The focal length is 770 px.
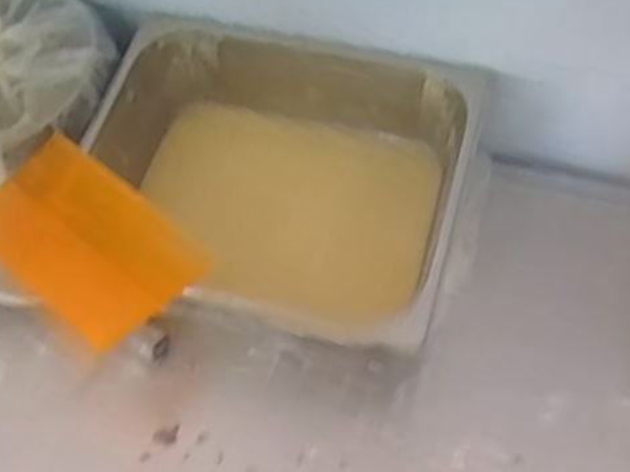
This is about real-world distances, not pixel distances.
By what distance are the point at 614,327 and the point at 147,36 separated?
1.677 feet

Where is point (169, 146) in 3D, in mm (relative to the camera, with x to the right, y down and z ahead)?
(-136, -84, 727)

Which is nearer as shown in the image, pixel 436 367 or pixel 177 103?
pixel 436 367

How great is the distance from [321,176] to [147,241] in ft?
0.560

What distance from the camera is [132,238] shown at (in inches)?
26.42

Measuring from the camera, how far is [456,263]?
66.5 centimetres

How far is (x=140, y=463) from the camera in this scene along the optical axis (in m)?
0.626

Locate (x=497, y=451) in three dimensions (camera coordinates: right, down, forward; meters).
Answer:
(0.146, 0.172, 0.617)

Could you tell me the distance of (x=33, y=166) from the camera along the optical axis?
647 mm

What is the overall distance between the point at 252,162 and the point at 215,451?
0.848 feet

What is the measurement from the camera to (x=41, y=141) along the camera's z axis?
65.6 cm

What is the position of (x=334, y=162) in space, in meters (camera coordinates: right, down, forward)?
(0.019, -0.068, 0.722)

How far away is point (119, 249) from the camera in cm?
67.0

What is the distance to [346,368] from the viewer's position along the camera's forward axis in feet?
2.146

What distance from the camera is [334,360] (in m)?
0.656

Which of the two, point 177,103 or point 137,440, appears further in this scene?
point 177,103

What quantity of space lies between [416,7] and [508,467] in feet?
2.164

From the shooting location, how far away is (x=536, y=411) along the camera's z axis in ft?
2.075

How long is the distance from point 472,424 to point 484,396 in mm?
26

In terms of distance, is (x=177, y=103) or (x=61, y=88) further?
(x=177, y=103)

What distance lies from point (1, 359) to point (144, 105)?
0.859 ft
